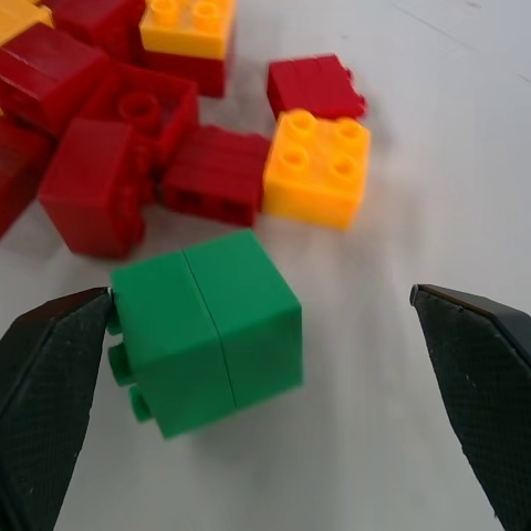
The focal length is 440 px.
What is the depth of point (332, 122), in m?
0.151
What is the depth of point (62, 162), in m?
0.123
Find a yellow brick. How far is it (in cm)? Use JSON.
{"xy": [318, 166], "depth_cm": 14.4}
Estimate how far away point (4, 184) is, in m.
0.137
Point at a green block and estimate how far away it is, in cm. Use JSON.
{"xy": [204, 328], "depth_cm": 9.4}
